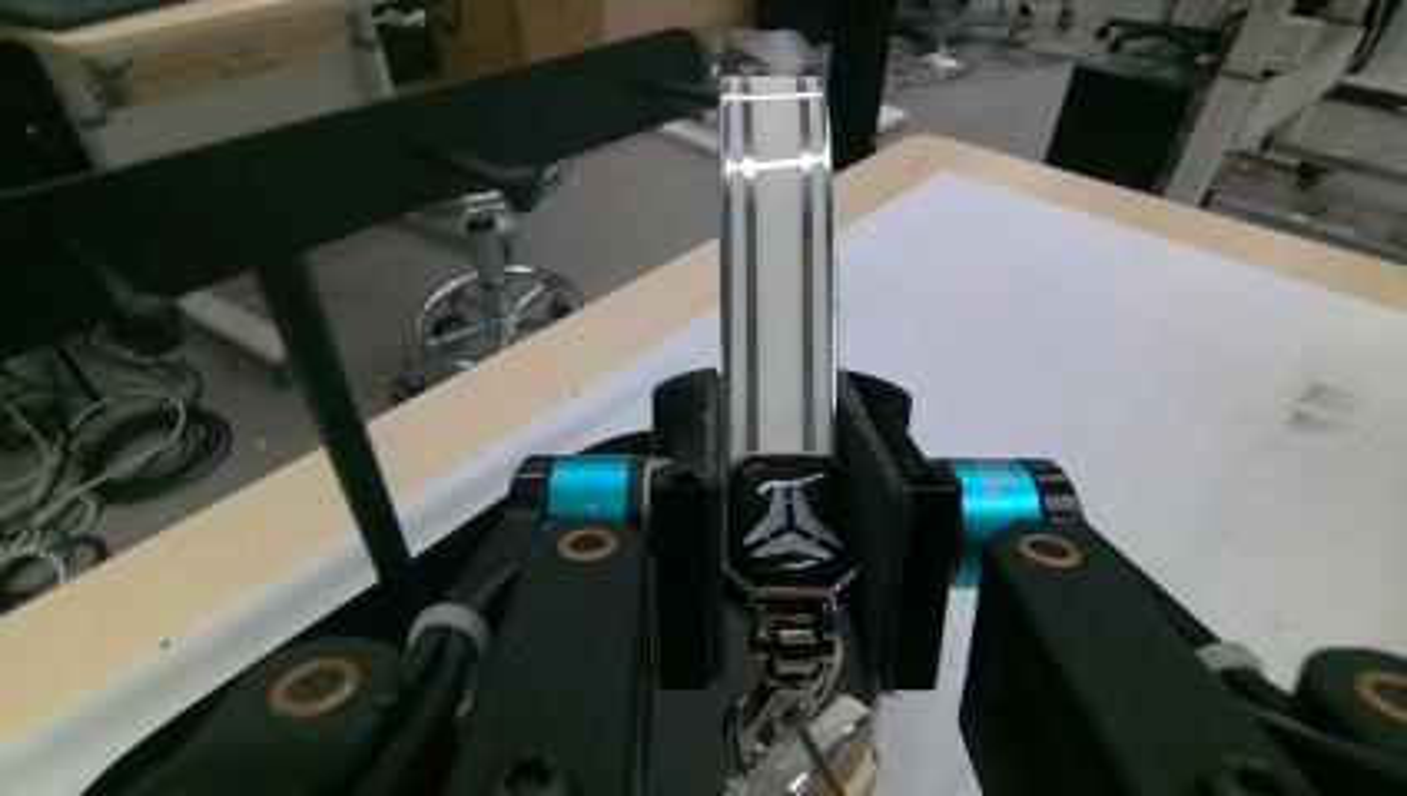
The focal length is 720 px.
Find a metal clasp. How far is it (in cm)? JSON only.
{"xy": [781, 698], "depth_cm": 8.9}
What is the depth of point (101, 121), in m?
1.271
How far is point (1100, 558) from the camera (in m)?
0.067
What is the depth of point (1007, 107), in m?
2.636
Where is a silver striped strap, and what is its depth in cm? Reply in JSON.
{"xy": [781, 250], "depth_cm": 9.8}
